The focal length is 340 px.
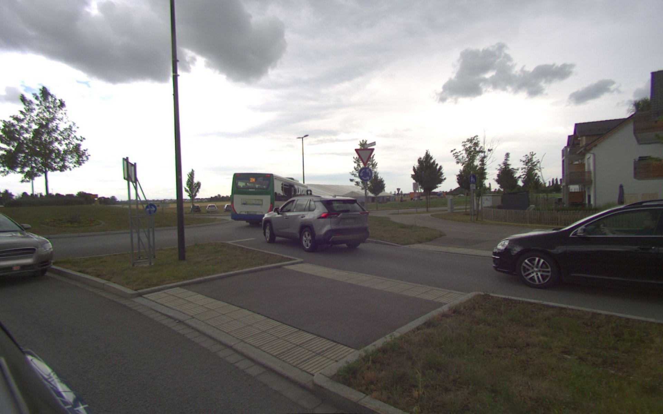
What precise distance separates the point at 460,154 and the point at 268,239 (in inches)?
985

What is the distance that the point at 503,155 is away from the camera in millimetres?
39117

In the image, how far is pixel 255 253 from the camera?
30.1ft

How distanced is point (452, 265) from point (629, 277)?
10.7ft

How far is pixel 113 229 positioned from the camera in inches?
674

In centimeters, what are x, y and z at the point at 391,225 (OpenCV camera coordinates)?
(391, 117, 2066)

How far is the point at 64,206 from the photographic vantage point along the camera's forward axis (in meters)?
22.4

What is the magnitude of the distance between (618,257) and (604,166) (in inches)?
1367

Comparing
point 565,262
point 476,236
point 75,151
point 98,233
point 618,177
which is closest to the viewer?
point 565,262

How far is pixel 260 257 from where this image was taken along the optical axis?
867 cm

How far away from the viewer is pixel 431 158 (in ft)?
127

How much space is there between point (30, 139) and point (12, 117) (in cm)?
156

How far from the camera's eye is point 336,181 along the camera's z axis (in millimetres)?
14299

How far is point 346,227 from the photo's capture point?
31.3 feet

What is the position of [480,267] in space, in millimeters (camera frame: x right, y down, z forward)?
(3316, 1282, 7397)

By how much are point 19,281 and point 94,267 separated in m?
1.26

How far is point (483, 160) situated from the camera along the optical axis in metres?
23.6

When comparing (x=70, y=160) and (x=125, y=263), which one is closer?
(x=125, y=263)

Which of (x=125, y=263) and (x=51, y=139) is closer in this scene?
(x=125, y=263)

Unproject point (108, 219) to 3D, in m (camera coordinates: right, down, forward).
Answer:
(-12.44, 0.77, 19.71)

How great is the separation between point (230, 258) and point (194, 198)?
38.9m

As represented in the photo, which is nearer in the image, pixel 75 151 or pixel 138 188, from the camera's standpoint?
pixel 138 188

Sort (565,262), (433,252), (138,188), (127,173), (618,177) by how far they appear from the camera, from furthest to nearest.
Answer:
(618,177), (433,252), (138,188), (127,173), (565,262)
